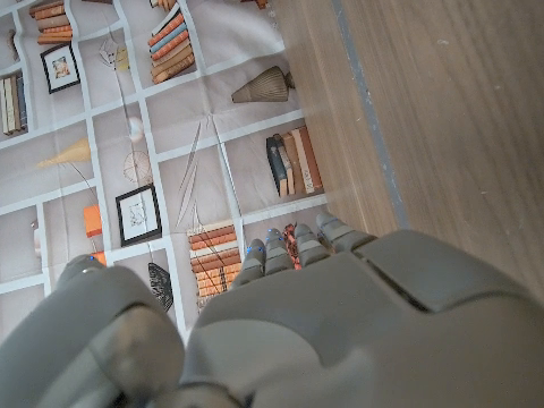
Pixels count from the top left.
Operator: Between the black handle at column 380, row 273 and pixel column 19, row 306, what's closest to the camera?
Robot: not visible
